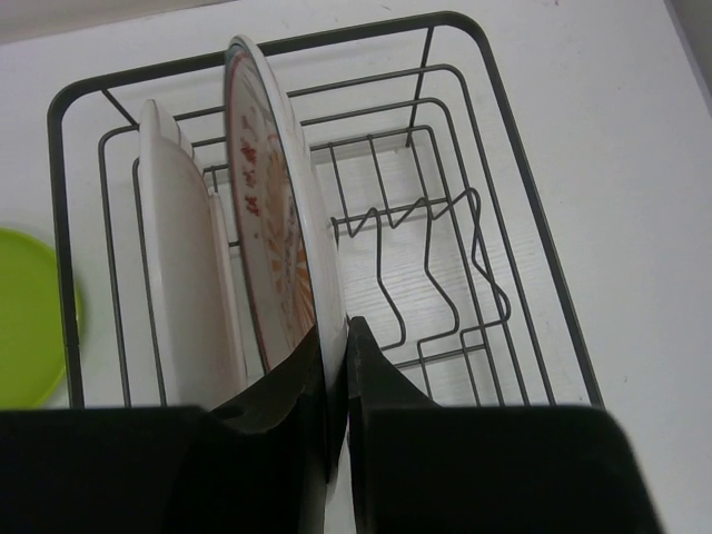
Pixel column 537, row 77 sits 36.7 cm from the camera.
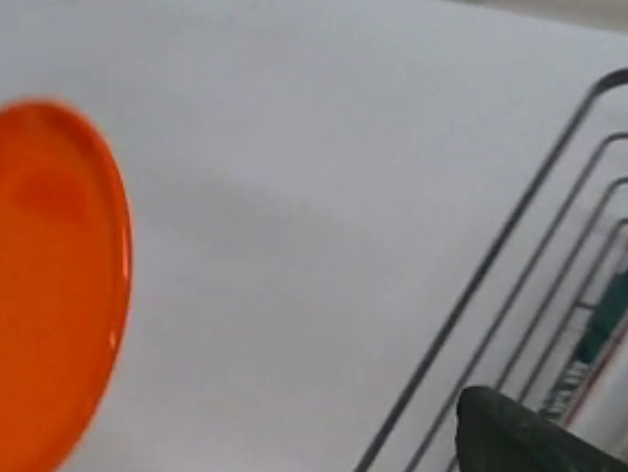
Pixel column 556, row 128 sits 57.5 cm from the camera.
